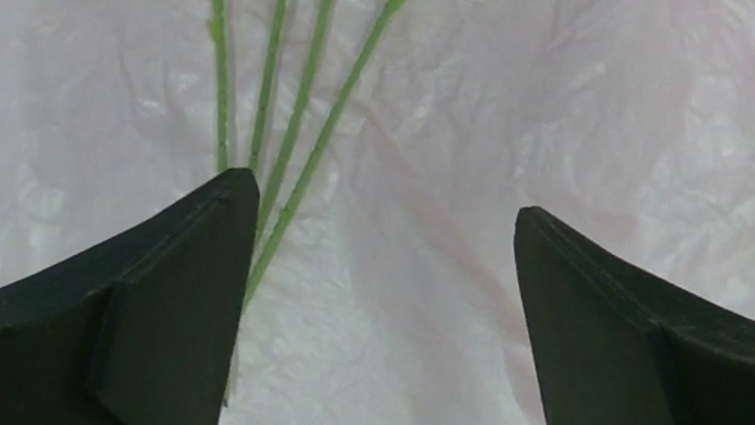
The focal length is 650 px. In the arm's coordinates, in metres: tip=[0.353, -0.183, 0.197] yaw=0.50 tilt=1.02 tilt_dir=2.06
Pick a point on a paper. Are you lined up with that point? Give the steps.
Paper: pixel (688, 58)
Where the gripper would land if lowered vertically: (371, 223)
Offset right in the picture ~ 0.160 m
Offset up in the picture ~ 0.086 m
Picture right, in the arm's axes = (cos(yaw), sin(yaw)) = (cos(0.50), sin(0.50)) = (0.878, 0.479)
Picture up, in the arm's axes = (-sin(yaw), cos(yaw)) = (-0.479, 0.878)
Move = offset right * picture right + offset up * picture up = 0.160 * (0.878, 0.479) + 0.086 * (-0.479, 0.878) = (0.099, 0.152) m
New position = tip + move = (0.353, -0.183) + (0.099, 0.152) = (0.452, -0.031) m
Length of the move = sqrt(0.099**2 + 0.152**2) = 0.181 m
Lined up (within 0.02 m)? 0.181 >= 0.02, so no
